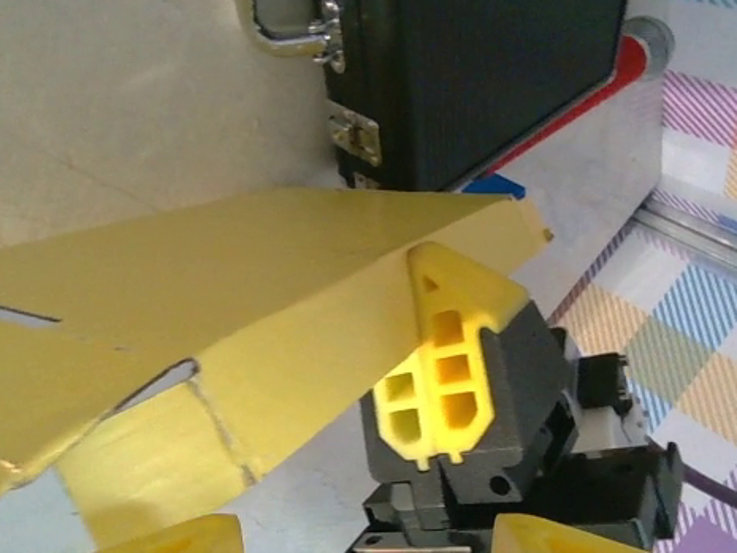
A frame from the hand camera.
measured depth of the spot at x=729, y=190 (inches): 28
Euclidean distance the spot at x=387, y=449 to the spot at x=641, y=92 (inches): 22
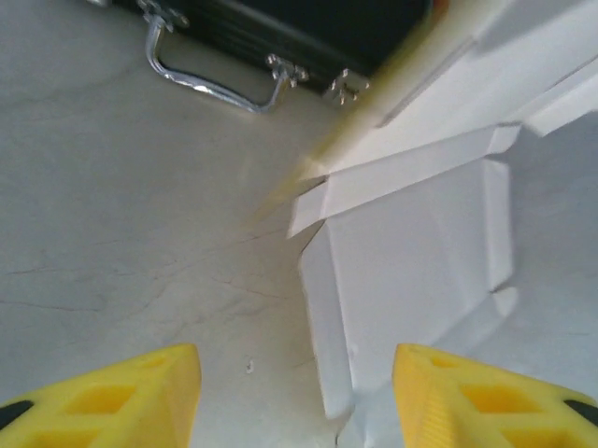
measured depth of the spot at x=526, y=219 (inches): 15
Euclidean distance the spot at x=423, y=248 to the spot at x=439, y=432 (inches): 10
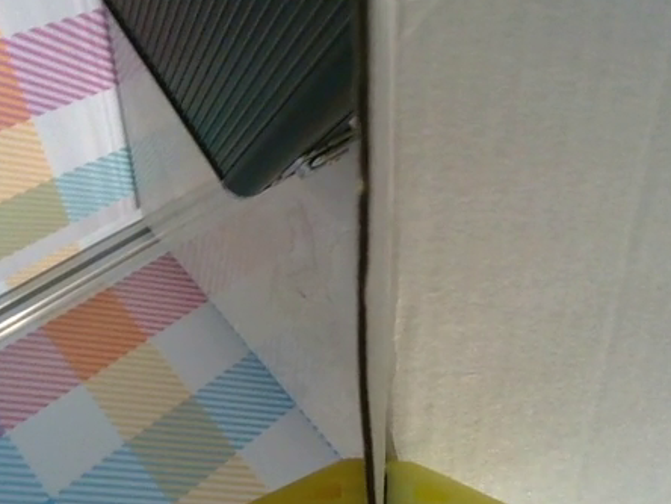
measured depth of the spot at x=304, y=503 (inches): 3
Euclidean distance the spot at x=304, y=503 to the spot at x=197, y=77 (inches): 9
